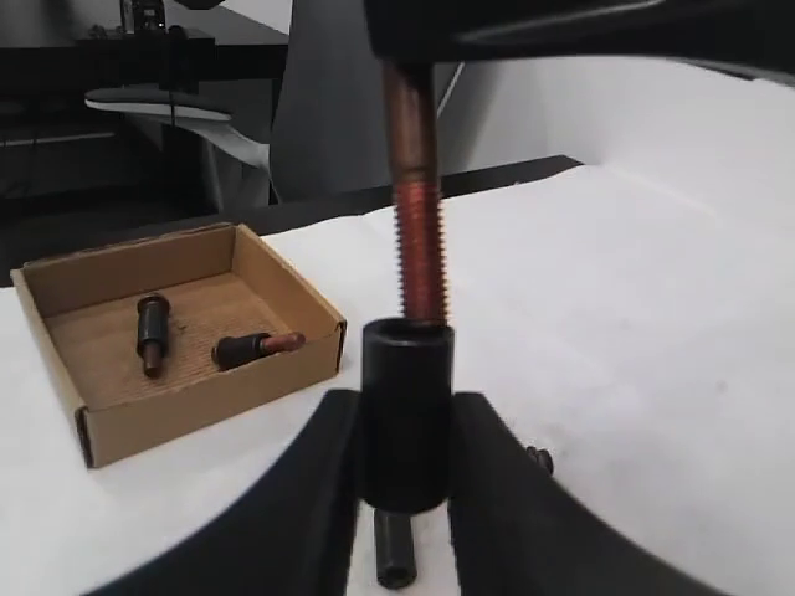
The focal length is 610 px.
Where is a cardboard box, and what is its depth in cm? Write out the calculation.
Location: (188, 411)
Edge pixels: (52, 370), (298, 274)
Apparent size = √((298 − 52)² + (370 − 274)²) = 264 px
True size ≈ 15.7 cm
Depth = focal length × true size ÷ apparent size = 610 × 15.7 ÷ 264 = 36.3 cm
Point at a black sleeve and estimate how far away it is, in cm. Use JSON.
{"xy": [404, 402], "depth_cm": 11.3}
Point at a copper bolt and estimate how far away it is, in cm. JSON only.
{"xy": [416, 237], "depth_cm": 11.8}
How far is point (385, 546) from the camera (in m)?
0.278
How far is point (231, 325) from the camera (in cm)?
43.0
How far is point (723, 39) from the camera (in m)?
0.085
